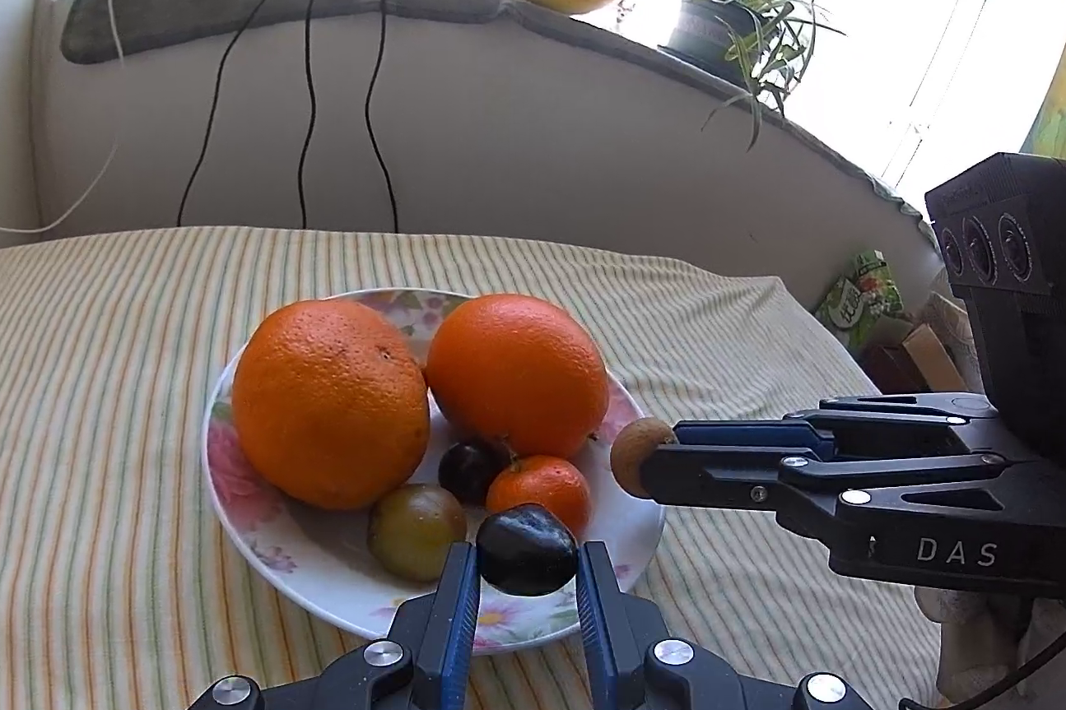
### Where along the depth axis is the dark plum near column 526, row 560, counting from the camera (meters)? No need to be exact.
0.12 m

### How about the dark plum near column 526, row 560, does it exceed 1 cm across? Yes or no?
yes

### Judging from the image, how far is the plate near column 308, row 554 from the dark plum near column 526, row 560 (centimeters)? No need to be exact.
7 cm

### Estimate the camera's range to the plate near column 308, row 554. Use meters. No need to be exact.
0.14 m

